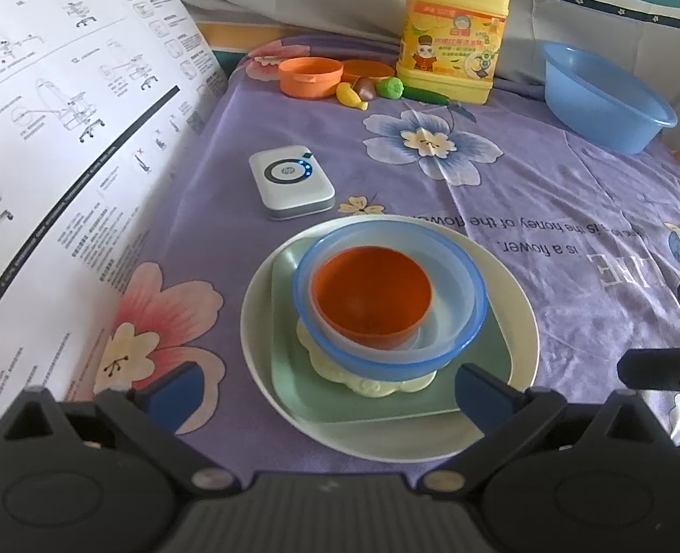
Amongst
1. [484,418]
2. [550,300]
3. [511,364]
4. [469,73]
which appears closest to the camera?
[484,418]

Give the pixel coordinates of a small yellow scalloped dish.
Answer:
(377,385)

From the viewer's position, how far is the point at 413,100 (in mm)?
524

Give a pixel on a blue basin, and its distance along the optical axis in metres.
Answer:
(605, 99), 0.418 metres

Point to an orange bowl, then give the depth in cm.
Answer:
(371, 296), 22.5 cm

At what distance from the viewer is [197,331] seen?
24.9 centimetres

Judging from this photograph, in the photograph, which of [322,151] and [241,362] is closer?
[241,362]

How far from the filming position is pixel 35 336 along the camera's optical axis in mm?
213

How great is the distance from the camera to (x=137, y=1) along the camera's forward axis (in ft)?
1.363

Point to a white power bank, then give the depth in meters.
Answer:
(292, 184), 0.332 meters

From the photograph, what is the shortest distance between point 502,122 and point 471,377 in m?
0.492

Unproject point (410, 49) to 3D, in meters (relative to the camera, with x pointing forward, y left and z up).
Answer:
(0.485, -0.103, 0.320)

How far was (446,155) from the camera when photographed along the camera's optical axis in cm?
41.9

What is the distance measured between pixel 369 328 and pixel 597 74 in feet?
2.416

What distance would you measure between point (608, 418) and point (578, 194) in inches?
15.98

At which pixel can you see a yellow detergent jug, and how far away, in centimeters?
[454, 41], 46.4 centimeters

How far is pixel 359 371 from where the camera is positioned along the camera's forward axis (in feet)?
0.609

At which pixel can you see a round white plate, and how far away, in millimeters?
(519, 321), 237 millimeters

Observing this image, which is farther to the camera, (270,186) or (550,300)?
(270,186)

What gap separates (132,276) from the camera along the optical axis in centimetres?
31.0

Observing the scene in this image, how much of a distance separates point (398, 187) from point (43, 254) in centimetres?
31.5

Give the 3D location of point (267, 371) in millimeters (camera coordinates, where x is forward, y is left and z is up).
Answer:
(212, 40, -53)

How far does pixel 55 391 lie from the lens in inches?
8.36
